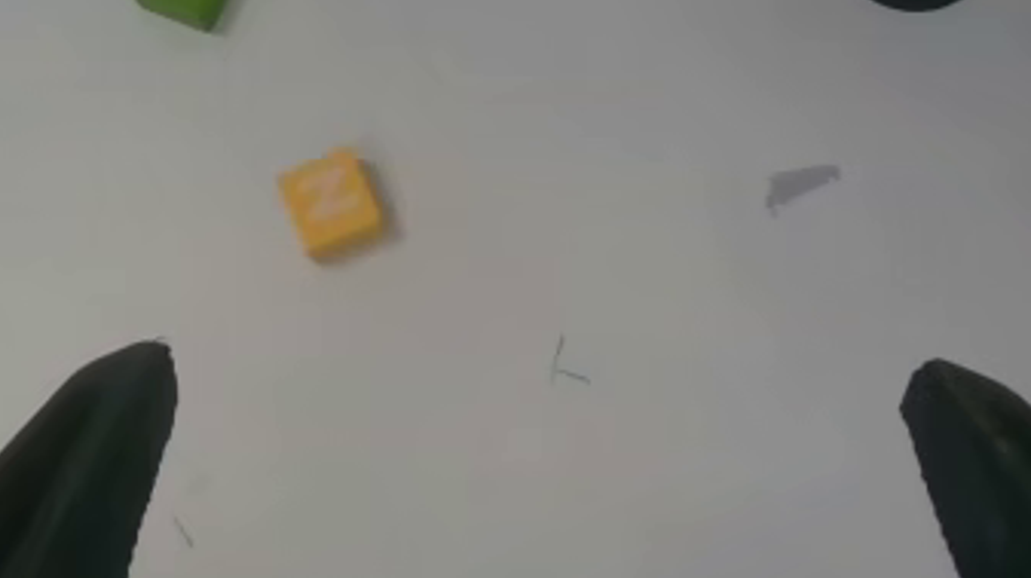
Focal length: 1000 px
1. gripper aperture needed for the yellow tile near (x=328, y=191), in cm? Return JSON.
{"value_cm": 2.9}
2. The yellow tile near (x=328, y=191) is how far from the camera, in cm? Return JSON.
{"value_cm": 34.3}
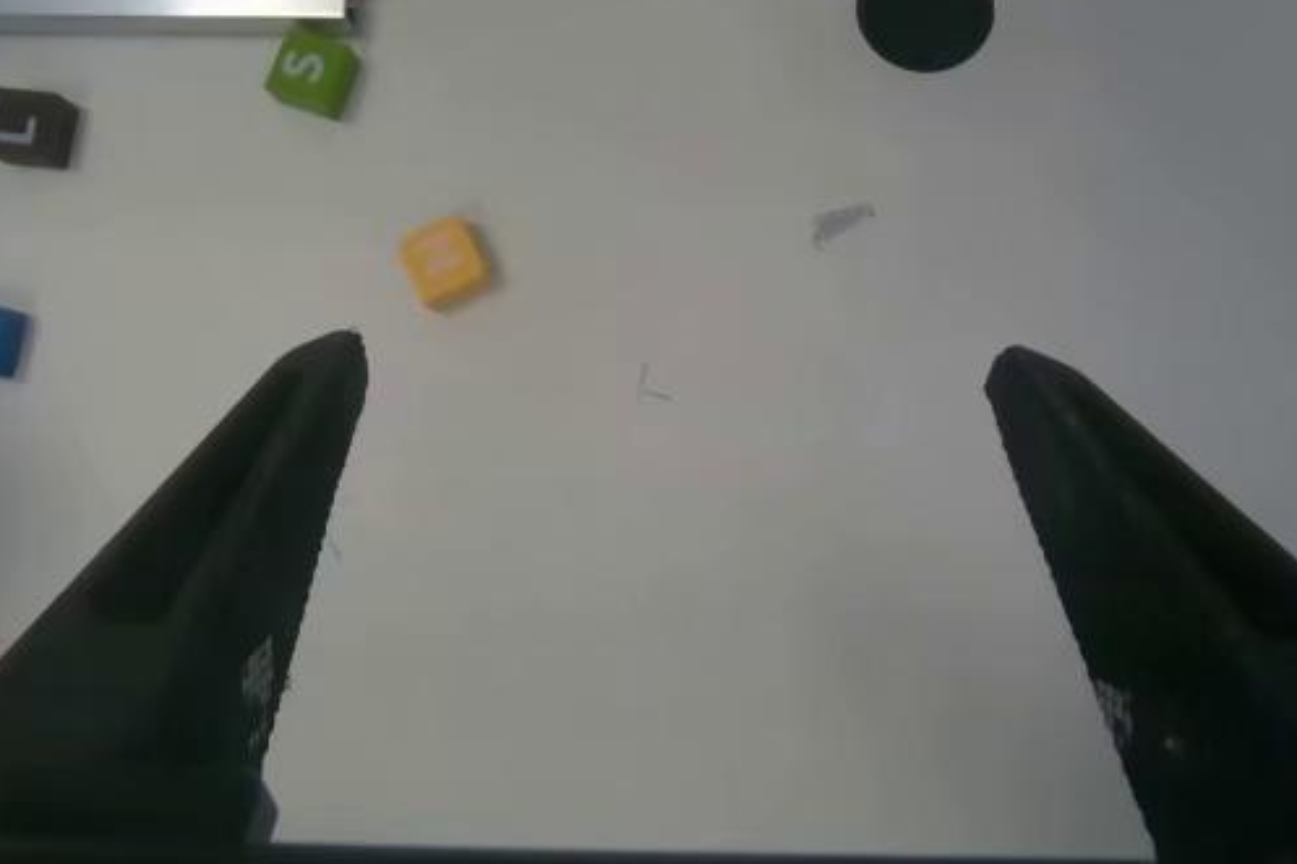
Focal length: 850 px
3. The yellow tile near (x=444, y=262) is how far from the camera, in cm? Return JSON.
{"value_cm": 34.5}
